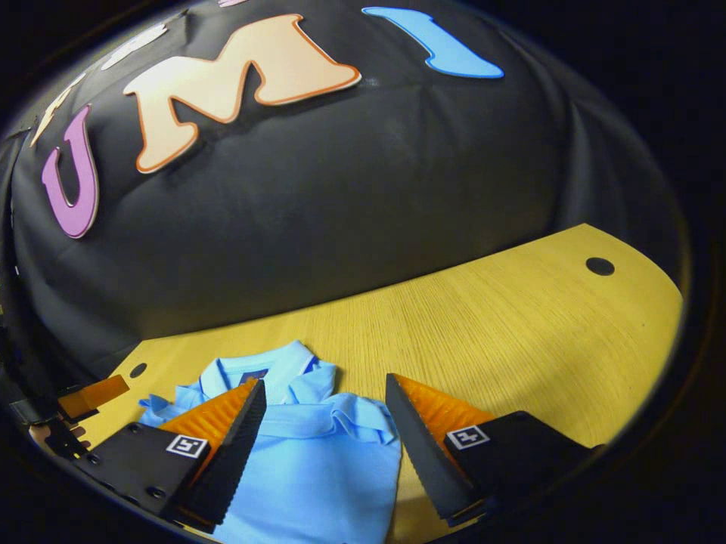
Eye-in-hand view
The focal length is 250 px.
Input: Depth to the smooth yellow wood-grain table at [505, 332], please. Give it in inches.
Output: 8.7 in
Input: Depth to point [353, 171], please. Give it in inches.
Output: 11.6 in
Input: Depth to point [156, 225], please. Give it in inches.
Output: 10.6 in
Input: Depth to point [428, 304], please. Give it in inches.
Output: 12.2 in
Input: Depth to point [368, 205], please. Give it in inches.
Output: 12.5 in
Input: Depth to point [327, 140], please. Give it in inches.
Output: 10.7 in
